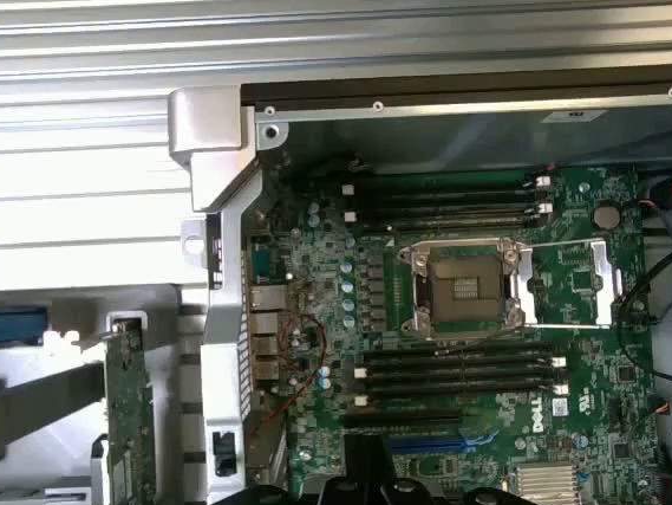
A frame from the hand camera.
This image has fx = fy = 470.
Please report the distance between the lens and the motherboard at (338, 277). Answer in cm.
~36.4cm
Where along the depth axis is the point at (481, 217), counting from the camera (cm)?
~36.8cm
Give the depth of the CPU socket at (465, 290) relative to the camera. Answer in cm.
~36.4cm
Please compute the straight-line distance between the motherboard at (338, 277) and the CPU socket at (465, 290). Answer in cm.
~10.0cm
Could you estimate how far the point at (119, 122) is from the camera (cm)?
~39.1cm
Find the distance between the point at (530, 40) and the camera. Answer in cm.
~39.7cm
